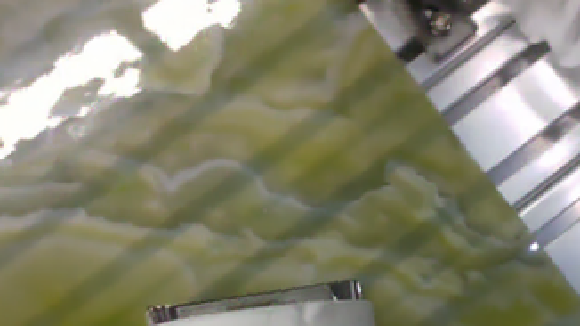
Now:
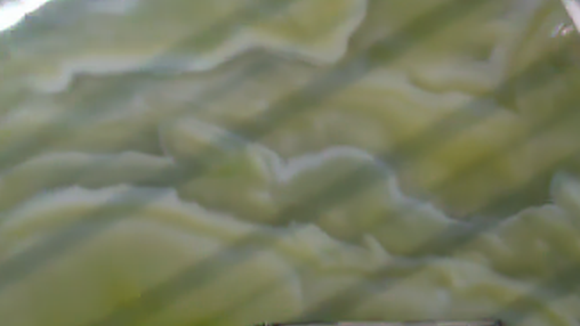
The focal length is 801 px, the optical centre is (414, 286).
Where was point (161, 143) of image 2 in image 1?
[69, 173]
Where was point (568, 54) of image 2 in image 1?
[385, 68]
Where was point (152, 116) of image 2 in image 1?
[61, 154]
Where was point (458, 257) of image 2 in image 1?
[318, 236]
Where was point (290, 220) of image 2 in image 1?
[179, 221]
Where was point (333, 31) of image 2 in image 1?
[199, 71]
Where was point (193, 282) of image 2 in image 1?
[105, 281]
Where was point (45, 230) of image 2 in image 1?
out of view
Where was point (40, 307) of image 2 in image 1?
out of view
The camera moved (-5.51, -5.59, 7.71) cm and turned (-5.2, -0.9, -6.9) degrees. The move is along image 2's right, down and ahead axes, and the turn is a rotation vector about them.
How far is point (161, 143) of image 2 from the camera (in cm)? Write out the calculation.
Same point in image 1: (69, 173)
Lens distortion: small
With the camera's turn undone = (69, 173) rotated by (5.2, 0.9, 6.9) degrees = (98, 58)
Shift in y = 58 − 143 = -85 px
Pixels from centre = 58 − 286 = -228 px
Depth = (focal length × move down − pixels from centre × move ahead) / shift = (801 × (-5.59) − (-228) × 7.71) / (-85) = (-4477.59 − (-1757.88)) / (-85) = -2719.71 / (-85) = 32.0 cm
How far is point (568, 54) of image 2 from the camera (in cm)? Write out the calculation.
Same point in image 1: (385, 68)
Lens distortion: small
With the camera's turn undone = (385, 68) rotated by (5.2, 0.9, 6.9) degrees = (429, -13)
Shift in x = 429 − 568 = -139 px
Pixels from centre = 429 − 414 = 15 px
Depth = (focal length × move right − pixels from centre × move ahead) / shift = (801 × (-5.51) − 15 × 7.71) / (-139) = (-4413.51 − 115.65) / (-139) = -4529.16 / (-139) = 32.6 cm
